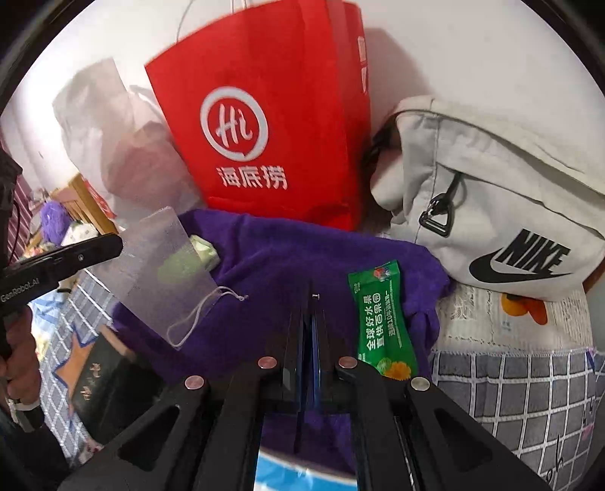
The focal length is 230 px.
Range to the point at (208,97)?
18.0 centimeters
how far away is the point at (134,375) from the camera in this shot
15.8 centimeters
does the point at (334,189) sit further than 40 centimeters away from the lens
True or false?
false
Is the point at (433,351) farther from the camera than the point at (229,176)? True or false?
false
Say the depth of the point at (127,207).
27.1 centimeters
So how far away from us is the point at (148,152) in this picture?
26.0 centimeters
